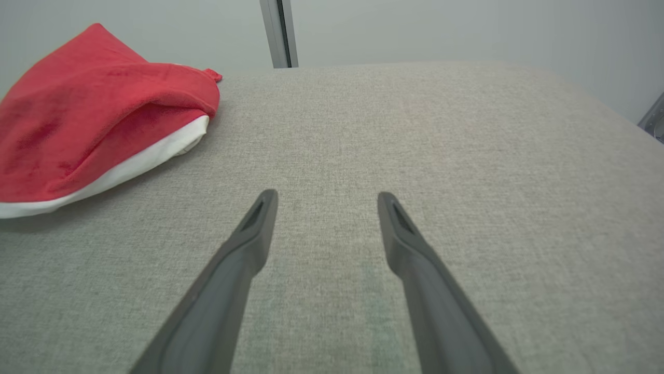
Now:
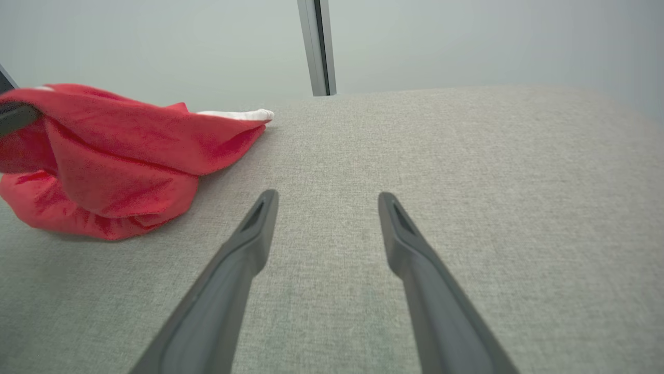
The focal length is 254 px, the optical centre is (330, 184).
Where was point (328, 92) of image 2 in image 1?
[289, 65]
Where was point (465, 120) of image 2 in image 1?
[414, 92]
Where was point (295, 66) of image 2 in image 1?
[253, 38]
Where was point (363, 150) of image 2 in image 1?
[307, 121]
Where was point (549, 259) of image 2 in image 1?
[476, 225]
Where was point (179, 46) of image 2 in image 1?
[124, 13]
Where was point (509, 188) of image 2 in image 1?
[447, 157]
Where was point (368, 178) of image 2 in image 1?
[307, 149]
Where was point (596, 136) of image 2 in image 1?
[537, 109]
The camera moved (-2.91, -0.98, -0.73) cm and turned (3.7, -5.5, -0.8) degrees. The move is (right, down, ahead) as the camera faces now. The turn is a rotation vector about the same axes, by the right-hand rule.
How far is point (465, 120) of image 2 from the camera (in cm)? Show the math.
Match in image 1: (414, 92)
Lens distortion: small
Corrected for the turn = (414, 92) rotated by (-3.7, 5.5, 0.8) degrees = (441, 108)
Parallax in x = 441 - 465 = -24 px
Pixels from centre = 441 - 330 = 111 px
Depth = (focal length × move right - pixels from centre × move ahead) / parallax = (254 × (-2.91) - 111 × (-0.73)) / (-24) = (-739.14 - (-81.03)) / (-24) = -658.11 / (-24) = 27.4 cm
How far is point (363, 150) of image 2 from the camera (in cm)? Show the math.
Match in image 1: (307, 121)
Lens distortion: small
Corrected for the turn = (307, 121) rotated by (-3.7, 5.5, 0.8) degrees = (332, 138)
Parallax in x = 332 - 363 = -31 px
Pixels from centre = 332 - 330 = 2 px
Depth = (focal length × move right - pixels from centre × move ahead) / parallax = (254 × (-2.91) - 2 × (-0.73)) / (-31) = (-739.14 - (-1.46)) / (-31) = -737.68 / (-31) = 23.8 cm
